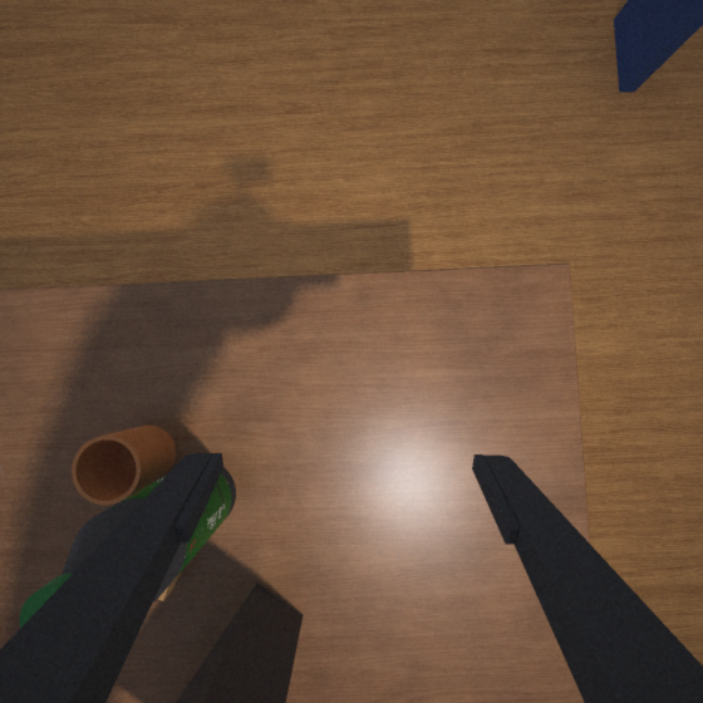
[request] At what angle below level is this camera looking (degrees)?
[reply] 87 degrees
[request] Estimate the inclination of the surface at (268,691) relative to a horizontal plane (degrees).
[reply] 90 degrees
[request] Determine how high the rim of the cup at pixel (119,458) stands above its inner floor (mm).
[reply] 59 mm
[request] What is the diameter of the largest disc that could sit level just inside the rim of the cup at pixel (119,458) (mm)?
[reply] 48 mm
